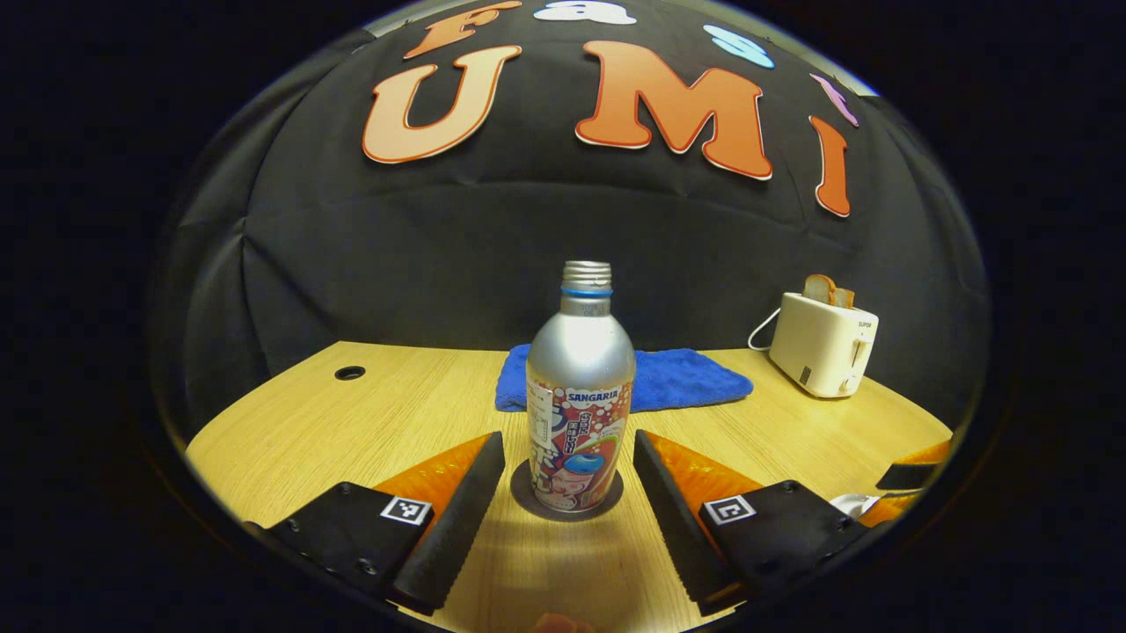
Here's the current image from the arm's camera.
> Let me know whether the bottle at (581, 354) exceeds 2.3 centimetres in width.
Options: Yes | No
Yes
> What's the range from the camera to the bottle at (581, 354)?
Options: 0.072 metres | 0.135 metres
0.135 metres
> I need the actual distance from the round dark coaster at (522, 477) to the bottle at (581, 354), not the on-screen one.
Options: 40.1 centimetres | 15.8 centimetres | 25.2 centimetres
15.8 centimetres
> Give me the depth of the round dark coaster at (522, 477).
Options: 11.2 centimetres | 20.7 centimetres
20.7 centimetres
